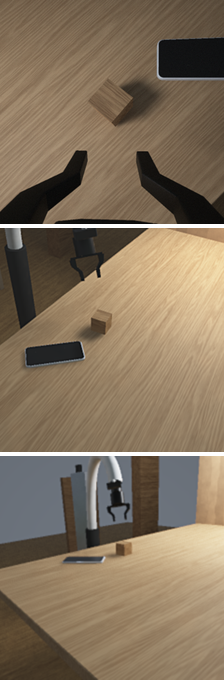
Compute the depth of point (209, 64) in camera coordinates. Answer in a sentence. Point (209, 64) has a depth from the camera of 26.0 cm.
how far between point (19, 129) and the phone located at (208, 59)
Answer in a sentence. The real-world distance between point (19, 129) and the phone located at (208, 59) is approximately 36.1 cm.
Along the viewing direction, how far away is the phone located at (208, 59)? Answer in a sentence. The scene depth at the phone located at (208, 59) is 26.2 cm.
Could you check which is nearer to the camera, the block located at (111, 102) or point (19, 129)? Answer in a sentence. Between the block located at (111, 102) and point (19, 129), the lens is nearest to the block located at (111, 102).
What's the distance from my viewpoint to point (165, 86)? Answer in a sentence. Seen from the camera, point (165, 86) lies at a depth of 27.0 cm.
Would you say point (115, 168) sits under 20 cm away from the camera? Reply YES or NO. NO
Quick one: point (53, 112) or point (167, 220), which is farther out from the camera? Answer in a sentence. Out of point (167, 220) and point (53, 112), the one further from the camera is point (53, 112).
